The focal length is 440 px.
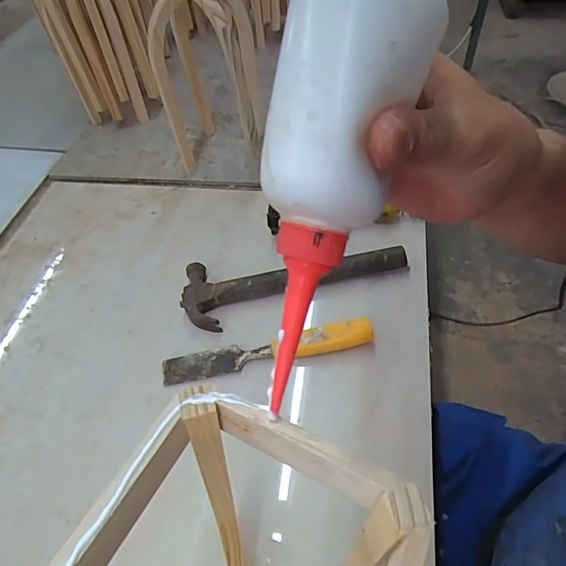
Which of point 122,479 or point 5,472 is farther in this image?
point 5,472

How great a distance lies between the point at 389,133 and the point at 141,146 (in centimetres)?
72.6

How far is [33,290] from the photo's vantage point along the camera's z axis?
1.937 feet

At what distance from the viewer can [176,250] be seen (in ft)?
2.028

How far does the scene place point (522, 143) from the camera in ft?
0.683

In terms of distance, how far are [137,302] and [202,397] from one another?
386mm

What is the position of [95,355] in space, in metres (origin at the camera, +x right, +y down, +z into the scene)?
(-0.222, 0.086, 0.518)

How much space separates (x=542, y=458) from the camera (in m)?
0.468

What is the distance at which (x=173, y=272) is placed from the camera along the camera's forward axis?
587mm

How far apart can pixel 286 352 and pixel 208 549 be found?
28.1 centimetres

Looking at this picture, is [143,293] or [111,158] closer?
[143,293]

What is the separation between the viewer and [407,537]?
167 millimetres

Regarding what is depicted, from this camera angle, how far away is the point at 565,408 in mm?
1125

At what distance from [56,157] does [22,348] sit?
1.341 ft

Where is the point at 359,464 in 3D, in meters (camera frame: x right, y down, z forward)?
(0.032, 0.077, 0.186)

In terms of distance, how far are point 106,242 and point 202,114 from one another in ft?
0.990

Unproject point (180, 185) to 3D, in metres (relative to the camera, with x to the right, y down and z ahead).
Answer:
(-0.166, -0.158, 0.708)

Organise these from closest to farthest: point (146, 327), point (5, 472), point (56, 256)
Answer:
1. point (5, 472)
2. point (146, 327)
3. point (56, 256)

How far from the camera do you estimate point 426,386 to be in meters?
0.460

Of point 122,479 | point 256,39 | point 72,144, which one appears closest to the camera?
point 122,479

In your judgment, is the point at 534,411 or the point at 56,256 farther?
the point at 534,411

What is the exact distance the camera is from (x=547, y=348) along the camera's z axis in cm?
125.3

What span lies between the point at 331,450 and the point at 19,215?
2.306 ft
